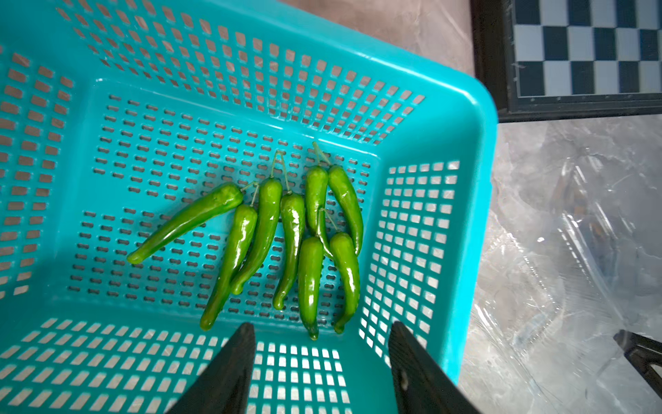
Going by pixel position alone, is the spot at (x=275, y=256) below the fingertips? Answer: no
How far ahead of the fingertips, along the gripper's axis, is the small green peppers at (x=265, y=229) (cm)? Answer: roughly 11.8 centimetres
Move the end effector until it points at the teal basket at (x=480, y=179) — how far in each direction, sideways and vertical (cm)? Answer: 10.7 centimetres to the right, 3.0 centimetres up
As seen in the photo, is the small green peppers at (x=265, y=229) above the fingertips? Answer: yes
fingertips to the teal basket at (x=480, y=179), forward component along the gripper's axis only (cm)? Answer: roughly 8.6 centimetres
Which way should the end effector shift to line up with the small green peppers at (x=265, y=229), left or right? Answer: left
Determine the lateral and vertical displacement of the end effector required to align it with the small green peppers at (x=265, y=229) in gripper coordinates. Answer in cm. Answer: 5.4 centimetres to the left, 2.7 centimetres down
